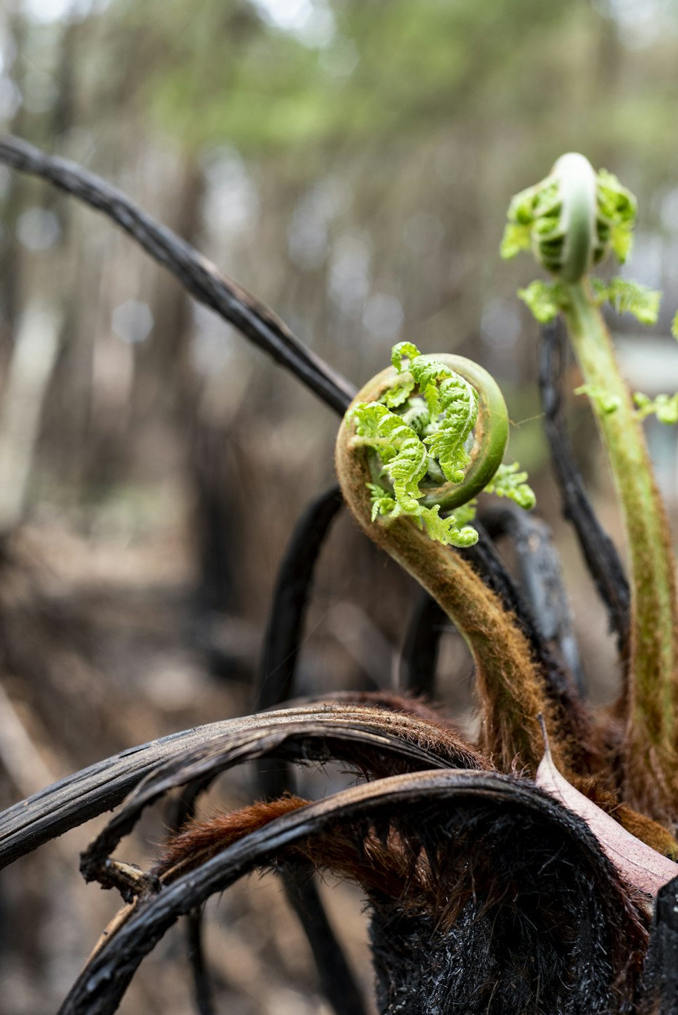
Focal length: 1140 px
farther from viewpoint the blackened twig seen at (575,490) vs the curled fern fiddlehead seen at (406,497):
The blackened twig.
proximity winner the fern stem seen at (467,615) vs the spot at pixel (347,805):
The spot at pixel (347,805).
the spot at pixel (554,823) or the spot at pixel (629,496) nearer camera:
The spot at pixel (554,823).
